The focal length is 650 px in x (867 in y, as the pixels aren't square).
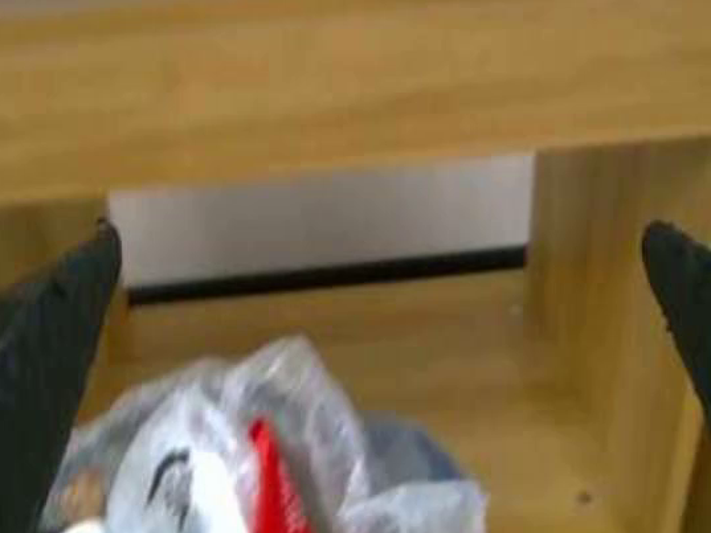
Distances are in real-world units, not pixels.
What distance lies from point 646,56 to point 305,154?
7.99 inches

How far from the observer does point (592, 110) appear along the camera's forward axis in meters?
0.383

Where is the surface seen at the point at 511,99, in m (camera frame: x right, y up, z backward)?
(0.091, 0.074, -0.379)

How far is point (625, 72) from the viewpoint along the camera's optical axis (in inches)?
14.86

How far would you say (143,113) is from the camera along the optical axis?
371 millimetres

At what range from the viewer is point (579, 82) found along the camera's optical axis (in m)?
0.378

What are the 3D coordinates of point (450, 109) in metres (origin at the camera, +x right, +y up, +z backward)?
(0.055, 0.070, -0.379)

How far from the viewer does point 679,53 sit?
376 millimetres

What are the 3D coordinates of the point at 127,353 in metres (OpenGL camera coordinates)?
(-0.274, -0.078, -0.762)

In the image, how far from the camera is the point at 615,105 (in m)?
0.383

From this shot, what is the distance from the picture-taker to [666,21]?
1.217 feet

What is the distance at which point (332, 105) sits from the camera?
0.374 m

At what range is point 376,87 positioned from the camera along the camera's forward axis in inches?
14.64
